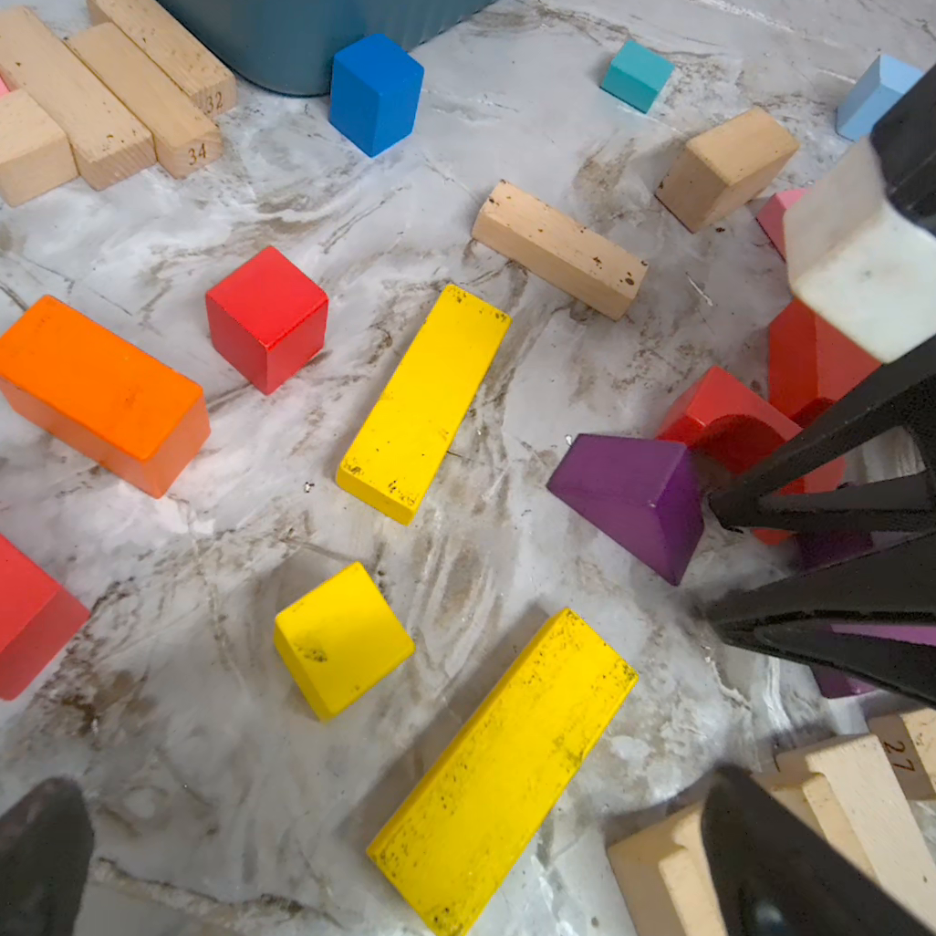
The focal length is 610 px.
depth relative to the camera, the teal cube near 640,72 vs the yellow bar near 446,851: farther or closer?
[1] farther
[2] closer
1
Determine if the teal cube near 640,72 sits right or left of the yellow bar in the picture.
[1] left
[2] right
2
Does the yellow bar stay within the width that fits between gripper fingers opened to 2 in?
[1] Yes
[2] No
1
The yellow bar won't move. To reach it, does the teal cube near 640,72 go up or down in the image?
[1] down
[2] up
1
